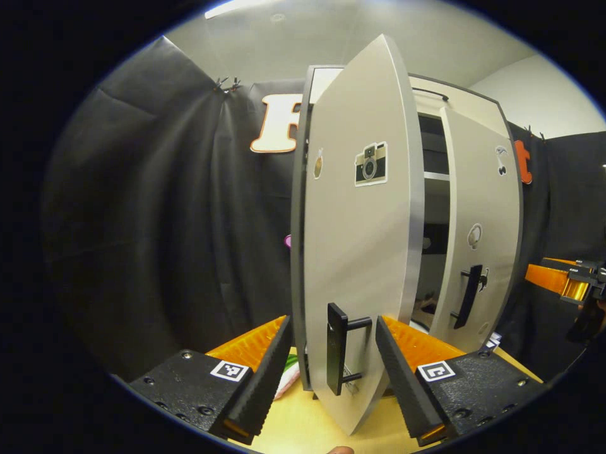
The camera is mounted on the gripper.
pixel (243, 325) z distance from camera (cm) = 65.1
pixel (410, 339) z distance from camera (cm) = 8.7
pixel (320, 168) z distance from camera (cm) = 26.4
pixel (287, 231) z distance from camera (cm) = 64.7
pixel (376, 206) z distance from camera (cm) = 14.5
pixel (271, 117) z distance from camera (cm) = 60.0
